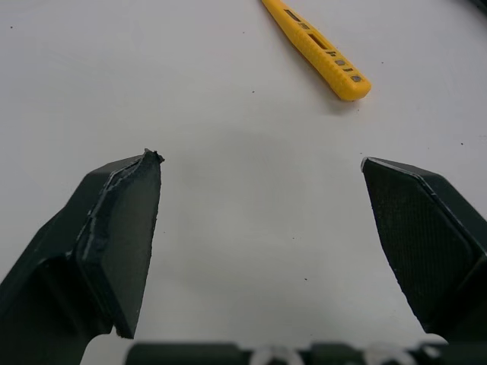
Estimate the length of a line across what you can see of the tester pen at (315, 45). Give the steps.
Actual span ≈ 1.8 cm
Edges: (303, 58), (324, 37)
Span in the image = √((324 − 303)² + (58 − 37)²) = 30 px
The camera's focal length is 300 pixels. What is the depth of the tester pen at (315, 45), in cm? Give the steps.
Distance = focal length × actual span / span in the image = 300 × 1.8 / 30 = 18.0 cm
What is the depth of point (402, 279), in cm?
7.7
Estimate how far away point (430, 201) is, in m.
0.07
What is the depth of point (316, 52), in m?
0.18
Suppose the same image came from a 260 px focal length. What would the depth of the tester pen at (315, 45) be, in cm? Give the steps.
Distance = focal length × actual span / span in the image = 260 × 1.8 / 30 = 15.6 cm
